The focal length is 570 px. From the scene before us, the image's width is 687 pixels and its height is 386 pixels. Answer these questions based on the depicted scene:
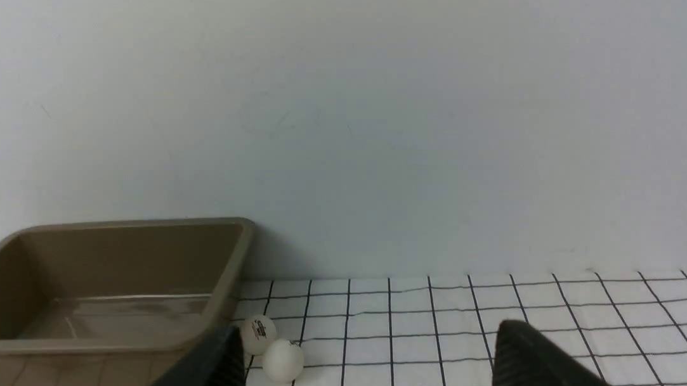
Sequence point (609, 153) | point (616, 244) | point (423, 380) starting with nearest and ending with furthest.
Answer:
point (423, 380), point (609, 153), point (616, 244)

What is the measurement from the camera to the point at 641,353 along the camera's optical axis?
524mm

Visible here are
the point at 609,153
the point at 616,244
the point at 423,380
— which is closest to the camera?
the point at 423,380

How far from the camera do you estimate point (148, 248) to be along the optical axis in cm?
68.7

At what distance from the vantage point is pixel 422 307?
628 millimetres

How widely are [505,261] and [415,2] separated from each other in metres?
0.304

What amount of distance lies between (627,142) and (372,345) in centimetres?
32.8

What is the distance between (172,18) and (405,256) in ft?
1.172

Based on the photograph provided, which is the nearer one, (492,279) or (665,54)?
(665,54)

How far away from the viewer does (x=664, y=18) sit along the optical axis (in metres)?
0.524

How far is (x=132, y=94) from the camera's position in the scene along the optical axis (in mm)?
623

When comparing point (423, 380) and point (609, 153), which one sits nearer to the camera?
point (423, 380)

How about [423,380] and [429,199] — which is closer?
[423,380]

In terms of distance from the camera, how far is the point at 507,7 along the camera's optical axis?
537 mm

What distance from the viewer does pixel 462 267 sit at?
0.669 metres

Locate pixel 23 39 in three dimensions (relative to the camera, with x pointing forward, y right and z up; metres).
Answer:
(0.608, -0.332, 0.159)

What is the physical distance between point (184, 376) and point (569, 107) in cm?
55.1

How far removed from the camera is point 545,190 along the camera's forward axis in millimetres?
613

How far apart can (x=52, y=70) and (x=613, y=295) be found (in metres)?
0.639

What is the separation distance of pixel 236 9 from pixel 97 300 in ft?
1.308

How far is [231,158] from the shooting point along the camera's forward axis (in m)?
0.644

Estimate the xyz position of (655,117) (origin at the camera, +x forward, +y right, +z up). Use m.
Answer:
(0.565, 0.304, 0.073)

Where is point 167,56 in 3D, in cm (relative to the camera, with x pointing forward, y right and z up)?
(59.8, -18.0, 13.9)
